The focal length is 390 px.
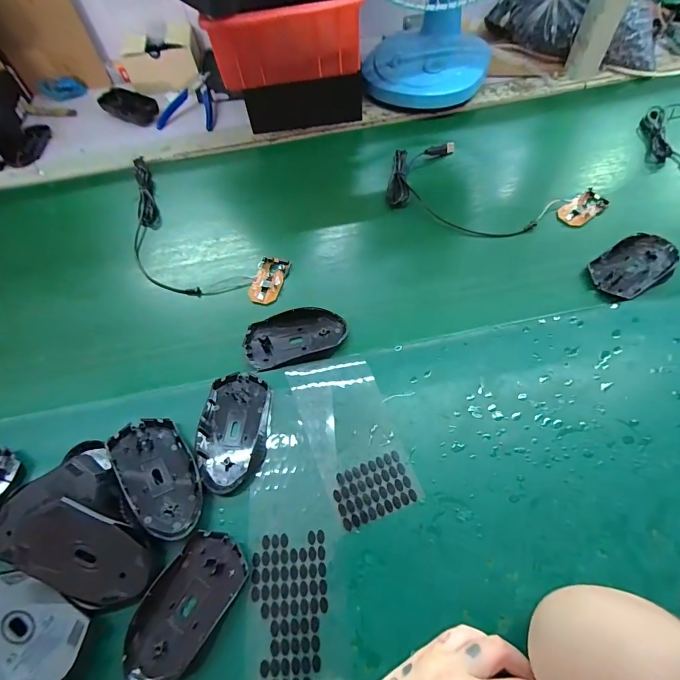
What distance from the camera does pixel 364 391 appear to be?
1.300ft

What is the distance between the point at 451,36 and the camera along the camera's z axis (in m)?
0.634

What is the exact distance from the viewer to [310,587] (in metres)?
0.322

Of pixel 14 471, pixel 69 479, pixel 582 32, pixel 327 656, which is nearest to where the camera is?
pixel 327 656

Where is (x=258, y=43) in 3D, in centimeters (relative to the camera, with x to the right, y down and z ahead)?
(-10.3, -37.8, 49.2)

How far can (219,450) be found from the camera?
374mm

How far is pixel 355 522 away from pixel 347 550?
23 mm

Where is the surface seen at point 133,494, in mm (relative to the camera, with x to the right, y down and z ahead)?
(-181, 135, 337)

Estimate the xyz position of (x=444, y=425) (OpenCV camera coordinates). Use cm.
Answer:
(10.3, 8.4, 37.8)

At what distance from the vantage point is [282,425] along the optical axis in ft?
1.241

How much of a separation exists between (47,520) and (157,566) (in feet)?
0.307

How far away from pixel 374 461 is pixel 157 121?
671 mm

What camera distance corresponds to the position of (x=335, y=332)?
43.8 cm

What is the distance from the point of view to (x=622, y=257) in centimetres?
46.8

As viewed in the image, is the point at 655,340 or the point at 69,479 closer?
the point at 69,479

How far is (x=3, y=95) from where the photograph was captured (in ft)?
2.104

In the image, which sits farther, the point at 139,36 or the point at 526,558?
the point at 139,36

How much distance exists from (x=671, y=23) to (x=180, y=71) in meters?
0.871

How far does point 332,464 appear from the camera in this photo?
0.364 m

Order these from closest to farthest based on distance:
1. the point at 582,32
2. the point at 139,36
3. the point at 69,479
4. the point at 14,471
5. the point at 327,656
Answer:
the point at 327,656 < the point at 69,479 < the point at 14,471 < the point at 582,32 < the point at 139,36

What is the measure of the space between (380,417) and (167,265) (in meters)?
0.335

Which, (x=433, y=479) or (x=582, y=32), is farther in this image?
(x=582, y=32)

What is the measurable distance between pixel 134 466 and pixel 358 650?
0.805ft
